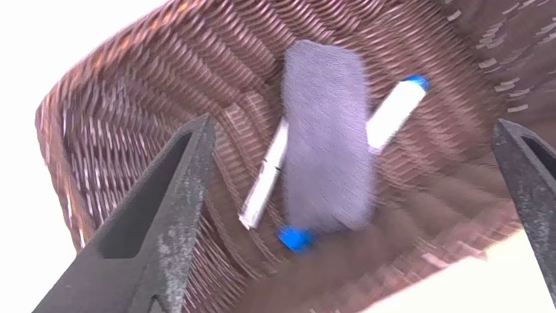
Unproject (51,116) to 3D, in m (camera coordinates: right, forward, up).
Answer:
(-0.132, 0.256, 0.024)

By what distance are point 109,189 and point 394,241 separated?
17.7cm

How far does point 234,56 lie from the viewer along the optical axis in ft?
0.94

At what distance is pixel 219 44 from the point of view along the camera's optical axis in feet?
0.89

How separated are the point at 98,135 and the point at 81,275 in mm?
224

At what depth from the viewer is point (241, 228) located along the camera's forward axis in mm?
316

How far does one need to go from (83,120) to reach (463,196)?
235mm

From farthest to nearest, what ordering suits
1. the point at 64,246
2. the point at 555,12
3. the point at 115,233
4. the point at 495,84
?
the point at 64,246 → the point at 495,84 → the point at 555,12 → the point at 115,233

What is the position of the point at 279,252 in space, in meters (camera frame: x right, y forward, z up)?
(0.002, 0.307, -0.070)

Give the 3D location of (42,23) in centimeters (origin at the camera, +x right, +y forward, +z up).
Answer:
(-22.6, 41.8, 12.8)

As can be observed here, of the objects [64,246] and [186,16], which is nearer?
[186,16]

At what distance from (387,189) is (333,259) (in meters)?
0.07

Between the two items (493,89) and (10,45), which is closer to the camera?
(493,89)

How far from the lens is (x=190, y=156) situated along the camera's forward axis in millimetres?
103

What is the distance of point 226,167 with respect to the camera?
32.8 centimetres

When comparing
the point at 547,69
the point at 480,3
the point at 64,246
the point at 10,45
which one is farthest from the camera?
the point at 10,45

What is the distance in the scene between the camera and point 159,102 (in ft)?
0.98

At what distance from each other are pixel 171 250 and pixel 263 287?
8.19 inches

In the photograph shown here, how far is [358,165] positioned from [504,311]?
0.459 ft

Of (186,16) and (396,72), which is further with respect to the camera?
(396,72)

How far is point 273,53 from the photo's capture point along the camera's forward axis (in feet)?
0.98

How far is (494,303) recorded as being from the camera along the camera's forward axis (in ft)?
0.89

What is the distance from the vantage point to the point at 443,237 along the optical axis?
7.89 inches
